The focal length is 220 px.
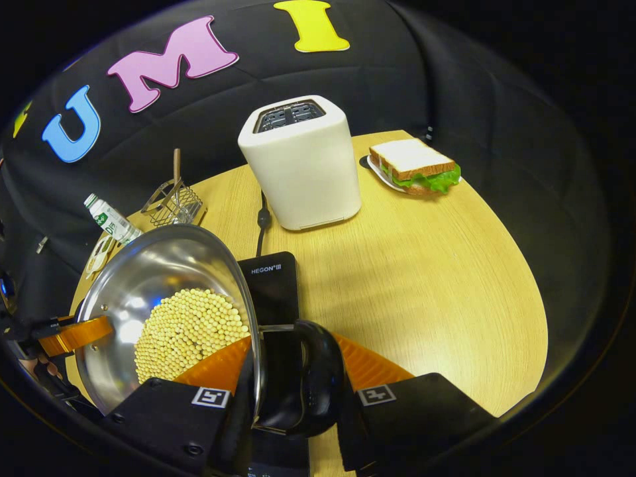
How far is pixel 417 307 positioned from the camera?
0.669ft

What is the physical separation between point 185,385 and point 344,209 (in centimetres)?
27.1

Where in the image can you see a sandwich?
[414, 165]

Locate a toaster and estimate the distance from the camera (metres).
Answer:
[301, 159], 0.213 metres

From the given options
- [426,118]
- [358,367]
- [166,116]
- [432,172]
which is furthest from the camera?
[426,118]

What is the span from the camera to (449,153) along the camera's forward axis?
67.0 centimetres

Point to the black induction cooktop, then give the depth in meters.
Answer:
(271, 281), 0.211 meters

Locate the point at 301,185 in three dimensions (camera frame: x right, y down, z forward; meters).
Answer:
(-0.018, -0.070, 0.242)

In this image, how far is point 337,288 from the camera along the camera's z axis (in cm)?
24.2

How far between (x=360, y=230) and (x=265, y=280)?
0.498 ft

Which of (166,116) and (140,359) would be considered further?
(166,116)

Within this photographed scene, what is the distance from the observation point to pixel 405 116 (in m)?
0.620

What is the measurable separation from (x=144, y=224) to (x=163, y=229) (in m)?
0.443

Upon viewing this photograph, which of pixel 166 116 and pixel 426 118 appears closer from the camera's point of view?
pixel 166 116

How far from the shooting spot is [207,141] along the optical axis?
1.804 feet

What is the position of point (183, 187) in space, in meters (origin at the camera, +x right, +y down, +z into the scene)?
(-0.272, -0.124, 0.363)

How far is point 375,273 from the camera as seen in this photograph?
0.800 ft

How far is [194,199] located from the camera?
0.394m

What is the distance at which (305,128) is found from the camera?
18.9 centimetres

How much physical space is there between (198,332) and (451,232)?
1.095 ft
